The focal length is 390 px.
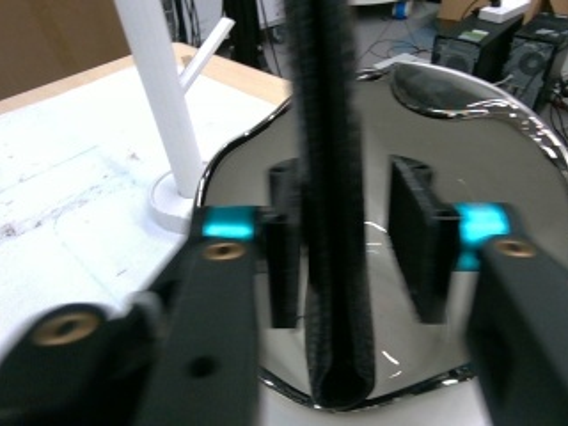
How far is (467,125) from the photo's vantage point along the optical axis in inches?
4.95

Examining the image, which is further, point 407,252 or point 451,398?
point 451,398

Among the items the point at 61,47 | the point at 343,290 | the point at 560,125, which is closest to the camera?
the point at 343,290

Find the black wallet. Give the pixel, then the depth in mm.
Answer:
[331,194], 85 mm

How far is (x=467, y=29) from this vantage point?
4.046ft

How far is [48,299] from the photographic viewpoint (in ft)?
0.73

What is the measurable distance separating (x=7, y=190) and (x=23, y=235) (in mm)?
61

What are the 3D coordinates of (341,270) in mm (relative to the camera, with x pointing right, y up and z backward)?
(13, -13, -88)

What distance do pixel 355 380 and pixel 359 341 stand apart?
11 mm

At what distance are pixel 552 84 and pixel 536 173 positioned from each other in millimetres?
1629

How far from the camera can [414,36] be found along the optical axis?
84.94 inches

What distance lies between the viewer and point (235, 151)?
157 mm

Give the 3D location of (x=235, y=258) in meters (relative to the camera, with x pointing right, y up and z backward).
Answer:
(-0.009, -0.008, -0.072)

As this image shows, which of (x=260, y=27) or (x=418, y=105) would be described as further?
(x=260, y=27)

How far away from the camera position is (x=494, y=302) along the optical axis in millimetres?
63

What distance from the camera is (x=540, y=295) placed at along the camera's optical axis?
0.06 m

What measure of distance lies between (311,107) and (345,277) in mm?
39

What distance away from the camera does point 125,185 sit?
0.957 ft
